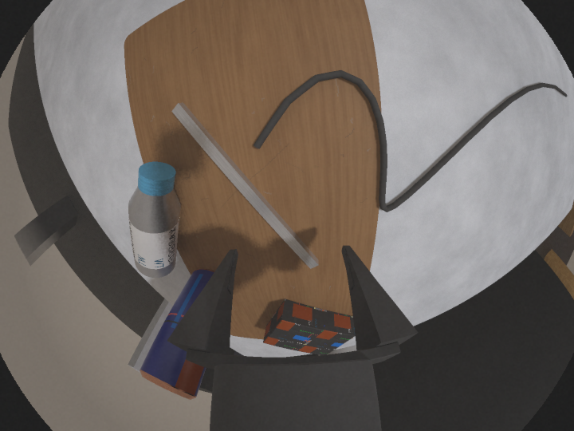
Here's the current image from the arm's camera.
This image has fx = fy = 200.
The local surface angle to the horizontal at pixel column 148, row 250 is 24 degrees.
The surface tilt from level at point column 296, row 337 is 0 degrees.
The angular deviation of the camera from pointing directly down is 30 degrees.
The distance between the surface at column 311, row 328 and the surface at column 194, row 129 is 21.6 cm.
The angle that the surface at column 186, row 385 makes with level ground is 90 degrees.
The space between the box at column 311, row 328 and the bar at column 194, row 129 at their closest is 6.2 cm.
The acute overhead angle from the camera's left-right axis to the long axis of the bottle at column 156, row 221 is 66 degrees.
